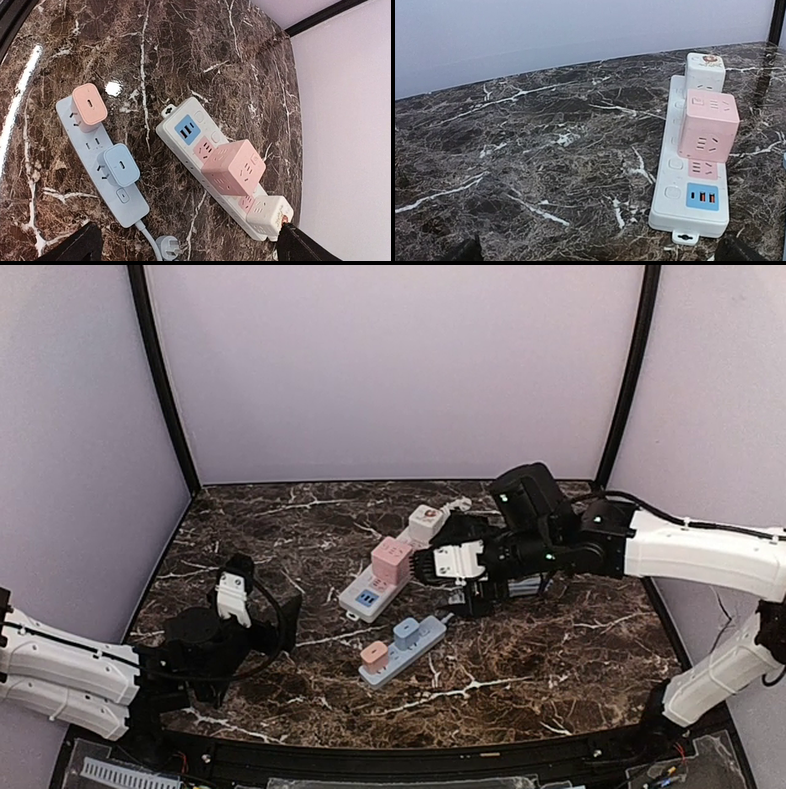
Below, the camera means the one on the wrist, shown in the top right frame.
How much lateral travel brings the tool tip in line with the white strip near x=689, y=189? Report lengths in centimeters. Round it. Right 9 centimeters.
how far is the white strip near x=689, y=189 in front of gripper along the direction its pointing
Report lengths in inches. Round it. 6 inches.
